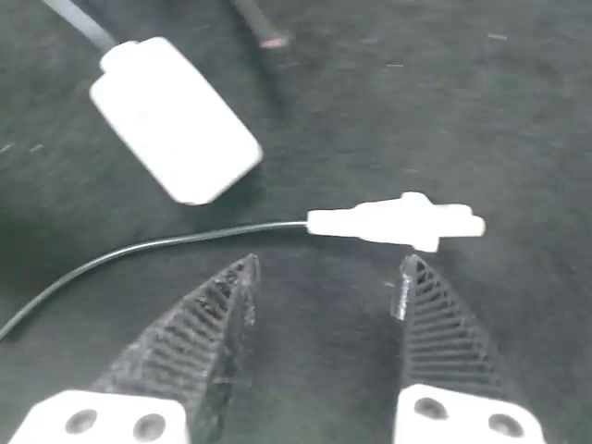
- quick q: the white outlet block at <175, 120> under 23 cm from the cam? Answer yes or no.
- yes
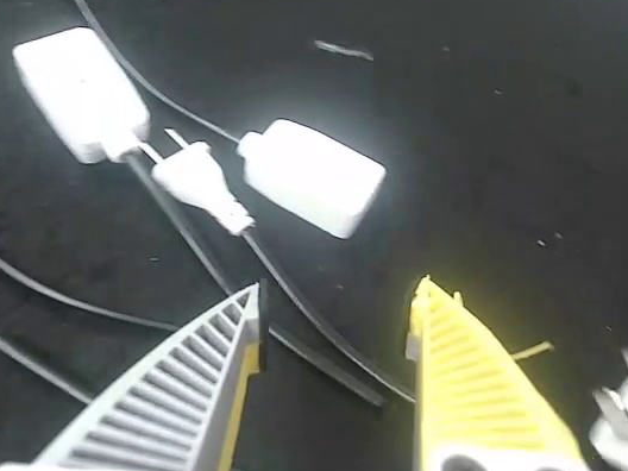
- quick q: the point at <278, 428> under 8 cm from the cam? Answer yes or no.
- no
